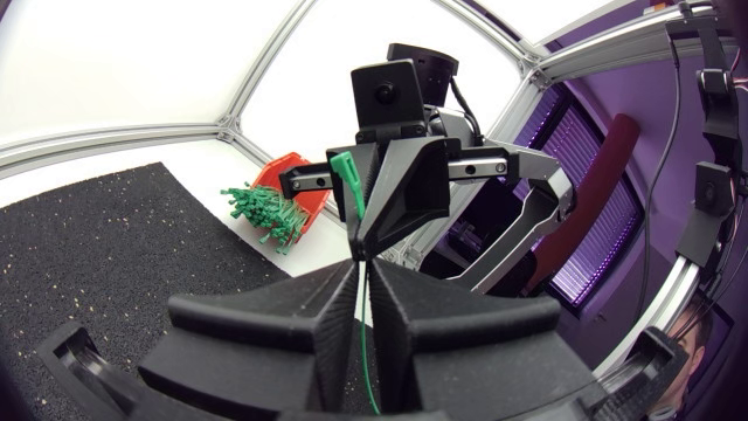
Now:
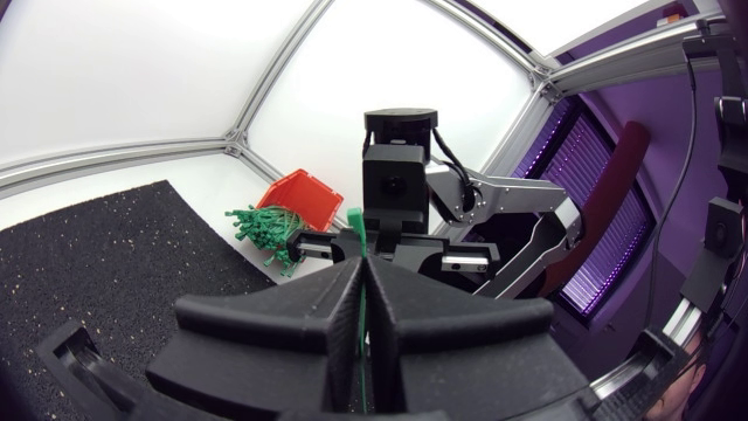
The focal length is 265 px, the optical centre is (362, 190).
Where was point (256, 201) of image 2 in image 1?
[251, 181]
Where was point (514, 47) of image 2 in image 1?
[504, 35]
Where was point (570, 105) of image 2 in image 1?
[559, 97]
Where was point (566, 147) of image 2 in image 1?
[555, 139]
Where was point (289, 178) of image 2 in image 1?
[282, 159]
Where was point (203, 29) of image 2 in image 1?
[201, 14]
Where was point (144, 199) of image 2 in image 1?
[139, 180]
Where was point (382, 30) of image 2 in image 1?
[375, 18]
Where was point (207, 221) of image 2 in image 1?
[201, 202]
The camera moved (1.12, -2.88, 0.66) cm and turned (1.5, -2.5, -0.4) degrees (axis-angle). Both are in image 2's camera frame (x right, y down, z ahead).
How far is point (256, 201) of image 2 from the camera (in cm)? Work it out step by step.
Match in image 1: (251, 181)
Lens distortion: too large to triangulate
Depth by eye ≈ 66.0 cm
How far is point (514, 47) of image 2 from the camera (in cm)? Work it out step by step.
Match in image 1: (504, 35)
Lens distortion: too large to triangulate
Depth by eye ≈ 60.9 cm
